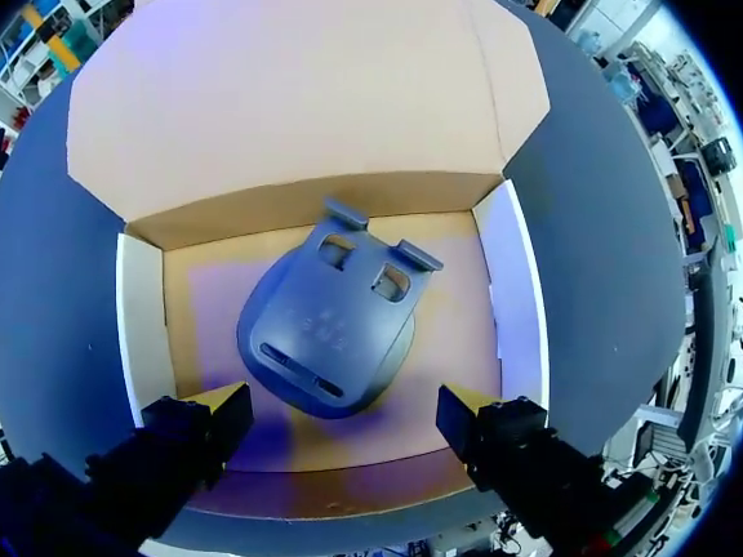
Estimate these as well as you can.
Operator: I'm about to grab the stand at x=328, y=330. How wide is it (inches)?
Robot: 3.1 inches.
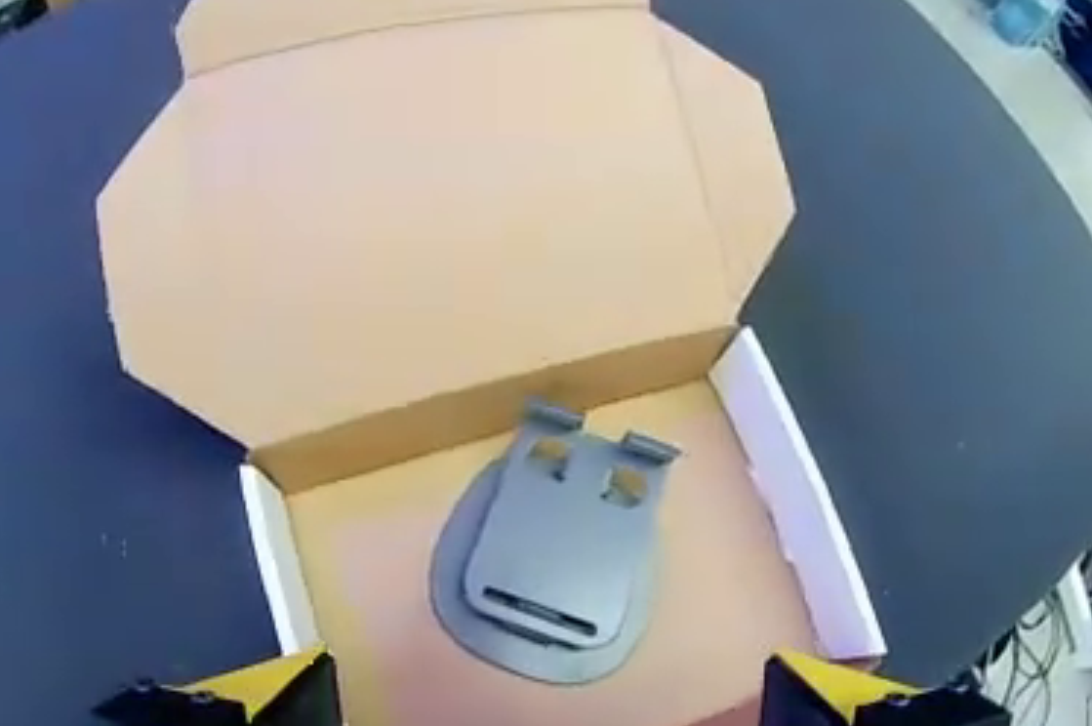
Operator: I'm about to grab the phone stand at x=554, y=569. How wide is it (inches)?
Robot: 3.2 inches.
